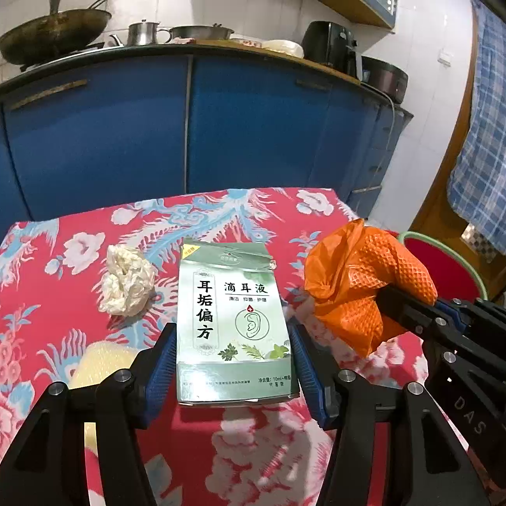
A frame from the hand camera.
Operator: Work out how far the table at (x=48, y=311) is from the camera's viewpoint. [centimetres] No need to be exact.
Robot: 19 cm
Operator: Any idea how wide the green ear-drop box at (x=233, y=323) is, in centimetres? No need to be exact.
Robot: 5 cm
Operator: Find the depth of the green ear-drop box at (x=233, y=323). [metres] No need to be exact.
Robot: 0.11 m
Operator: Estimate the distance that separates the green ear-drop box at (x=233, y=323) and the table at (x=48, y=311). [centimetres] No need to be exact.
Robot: 20 cm
